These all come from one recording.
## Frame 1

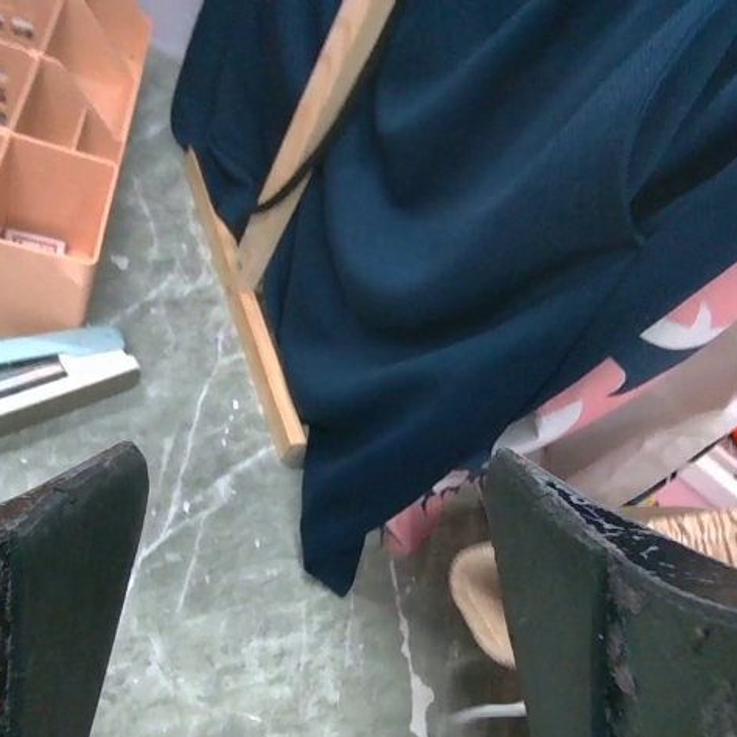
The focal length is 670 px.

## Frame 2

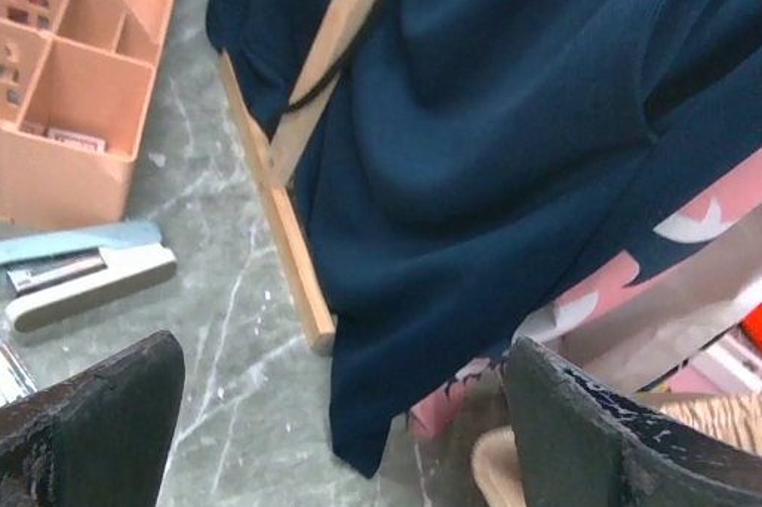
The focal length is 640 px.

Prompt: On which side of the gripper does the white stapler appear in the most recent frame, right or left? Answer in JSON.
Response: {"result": "left"}

